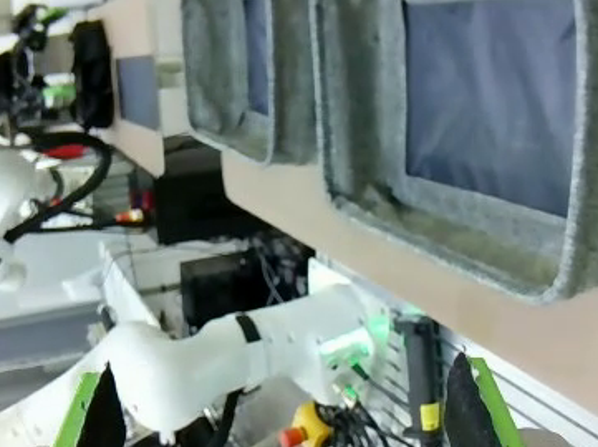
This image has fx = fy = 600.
The spot at (400, 103) sits 552 mm from the camera.
Of the spot at (361, 325) and the spot at (479, 320), the more remote from the camera is the spot at (361, 325).
Measured from the camera, the spot at (113, 134) is 2372 mm away.
The distance of the spot at (479, 320) from the spot at (207, 76) is about 537 mm.
